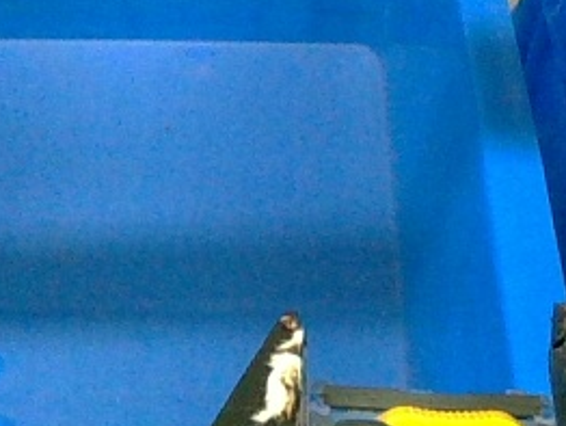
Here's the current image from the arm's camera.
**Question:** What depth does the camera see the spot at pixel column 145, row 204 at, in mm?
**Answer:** It's about 412 millimeters away.

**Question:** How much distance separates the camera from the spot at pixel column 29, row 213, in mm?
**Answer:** Its depth is about 411 millimeters.

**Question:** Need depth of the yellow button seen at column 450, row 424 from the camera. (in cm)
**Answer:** It's about 8.8 centimeters away.

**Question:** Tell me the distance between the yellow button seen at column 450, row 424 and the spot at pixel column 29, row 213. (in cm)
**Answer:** Around 34.9 centimeters.

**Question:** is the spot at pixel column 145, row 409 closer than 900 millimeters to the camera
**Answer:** Yes

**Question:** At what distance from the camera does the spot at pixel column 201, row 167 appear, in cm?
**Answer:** About 42.0 centimeters from the camera.

